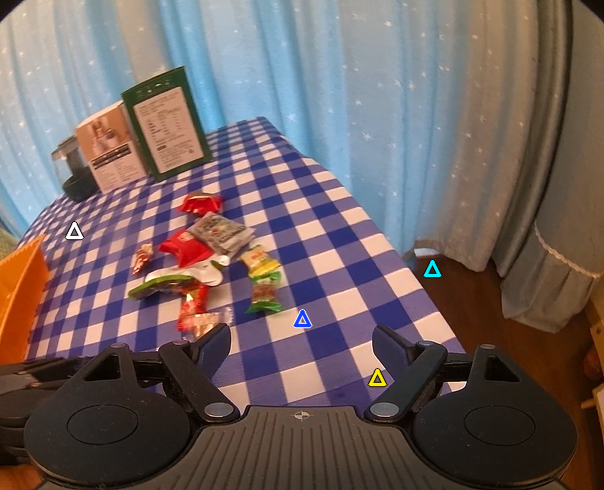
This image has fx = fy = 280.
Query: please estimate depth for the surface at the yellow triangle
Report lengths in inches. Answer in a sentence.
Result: The surface at the yellow triangle is at a depth of 7.6 inches.
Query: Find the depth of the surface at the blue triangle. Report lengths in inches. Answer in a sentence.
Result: The camera is separated from the surface at the blue triangle by 9.4 inches.
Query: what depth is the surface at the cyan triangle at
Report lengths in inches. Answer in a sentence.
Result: Along the camera's viewing axis, the surface at the cyan triangle is 47.4 inches out.
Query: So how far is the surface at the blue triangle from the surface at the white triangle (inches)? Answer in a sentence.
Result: The distance of the surface at the blue triangle from the surface at the white triangle is about 20.9 inches.
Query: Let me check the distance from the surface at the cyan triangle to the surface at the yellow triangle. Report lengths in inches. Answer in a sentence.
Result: The 3D distance between the surface at the cyan triangle and the surface at the yellow triangle comes to 45.4 inches.
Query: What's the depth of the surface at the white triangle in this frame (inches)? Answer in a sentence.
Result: The surface at the white triangle sits 17.7 inches from the camera.
